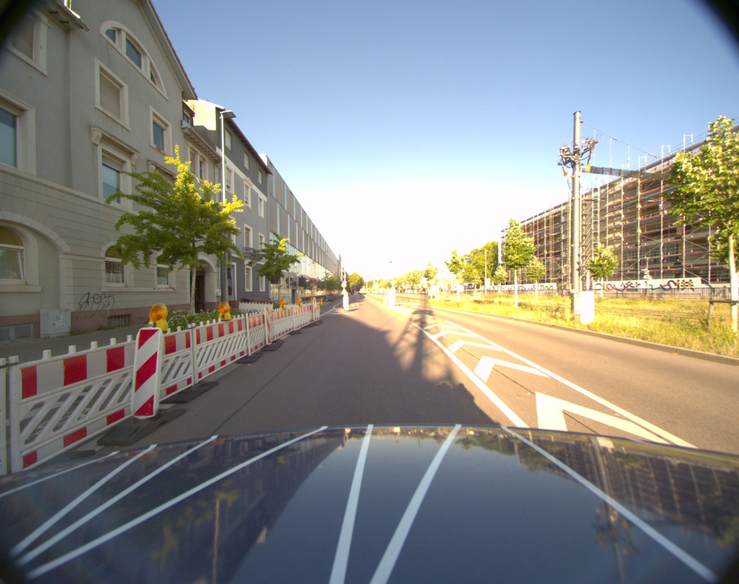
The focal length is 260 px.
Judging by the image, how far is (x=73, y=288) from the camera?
933cm

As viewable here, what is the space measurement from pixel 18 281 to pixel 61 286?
2.95ft

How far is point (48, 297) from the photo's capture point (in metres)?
8.72

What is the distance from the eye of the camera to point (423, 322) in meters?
12.8

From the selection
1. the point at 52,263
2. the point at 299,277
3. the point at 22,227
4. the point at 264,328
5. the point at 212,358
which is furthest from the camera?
the point at 299,277

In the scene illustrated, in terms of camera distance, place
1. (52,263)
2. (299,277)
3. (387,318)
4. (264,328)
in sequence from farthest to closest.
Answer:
(299,277) → (387,318) → (52,263) → (264,328)

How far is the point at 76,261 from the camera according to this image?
9.43 metres

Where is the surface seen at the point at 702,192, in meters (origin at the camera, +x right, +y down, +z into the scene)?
(8.82, -2.72, 6.90)

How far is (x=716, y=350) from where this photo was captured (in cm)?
589

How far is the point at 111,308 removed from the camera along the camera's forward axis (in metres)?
10.7

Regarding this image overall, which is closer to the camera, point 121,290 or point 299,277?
point 121,290

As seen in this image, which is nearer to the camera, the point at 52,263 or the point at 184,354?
the point at 184,354

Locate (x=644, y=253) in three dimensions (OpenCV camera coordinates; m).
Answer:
(43.45, -6.62, 41.18)

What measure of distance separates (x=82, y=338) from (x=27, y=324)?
139 centimetres

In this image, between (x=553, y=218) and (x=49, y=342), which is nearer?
(x=49, y=342)

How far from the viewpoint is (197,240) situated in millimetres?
10010

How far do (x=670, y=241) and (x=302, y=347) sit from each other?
177ft

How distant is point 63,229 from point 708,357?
18.5 m

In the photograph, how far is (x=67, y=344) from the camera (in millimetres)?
8266

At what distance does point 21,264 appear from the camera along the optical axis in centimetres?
815

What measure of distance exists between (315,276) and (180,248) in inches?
1997

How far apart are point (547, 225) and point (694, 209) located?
6852cm

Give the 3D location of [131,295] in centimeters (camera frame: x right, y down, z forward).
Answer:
(-1077, 5, 1165)
